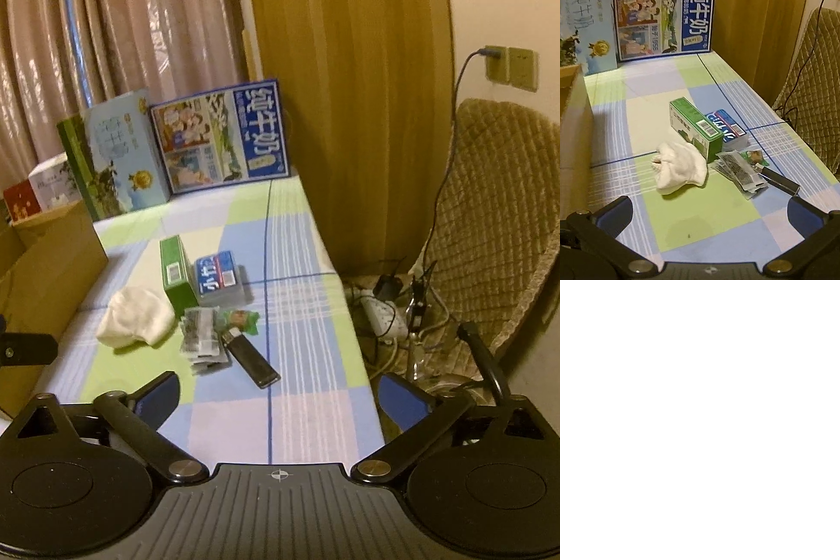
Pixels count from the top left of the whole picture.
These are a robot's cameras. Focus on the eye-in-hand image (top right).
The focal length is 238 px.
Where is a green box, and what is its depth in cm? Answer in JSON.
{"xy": [696, 126], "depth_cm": 37.0}
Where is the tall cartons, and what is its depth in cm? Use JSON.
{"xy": [664, 22], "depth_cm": 59.1}
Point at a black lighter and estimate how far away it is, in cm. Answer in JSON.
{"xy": [780, 182], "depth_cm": 35.7}
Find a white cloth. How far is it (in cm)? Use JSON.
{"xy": [682, 168], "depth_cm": 32.8}
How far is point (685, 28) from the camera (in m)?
0.622
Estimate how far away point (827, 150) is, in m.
0.842
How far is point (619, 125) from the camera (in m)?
0.439
